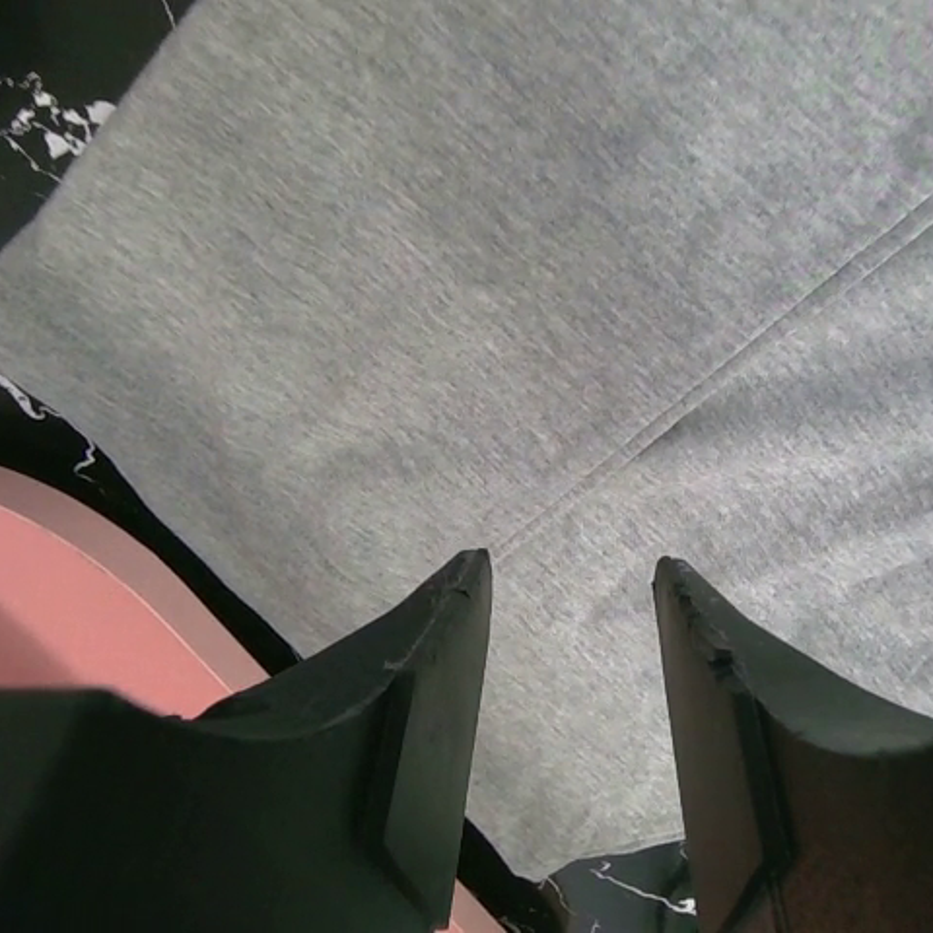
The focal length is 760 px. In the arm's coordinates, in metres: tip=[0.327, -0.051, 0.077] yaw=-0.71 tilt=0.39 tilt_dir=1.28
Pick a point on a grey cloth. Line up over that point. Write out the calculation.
Grey cloth: pixel (797, 296)
Going straight down, the gripper lands at: (617, 425)
Error right in the picture ≈ 0.043 m
Error up in the picture ≈ 0.038 m
Picture right, in the arm's axes = (cos(yaw), sin(yaw)) = (cos(-0.71), sin(-0.71)) = (0.758, -0.652)
Picture up, in the arm's axes = (-sin(yaw), cos(yaw)) = (0.652, 0.758)
Move = error right · picture right + error up · picture up = 0.043 · (0.758, -0.652) + 0.038 · (0.652, 0.758) = (0.057, 0.001) m
New position = tip + move = (0.327, -0.051) + (0.057, 0.001) = (0.384, -0.050) m
Length of the move = √(0.057² + 0.001²) = 0.057 m
Lined up already (within 0.02 m)? 0.057 ≥ 0.02, so no
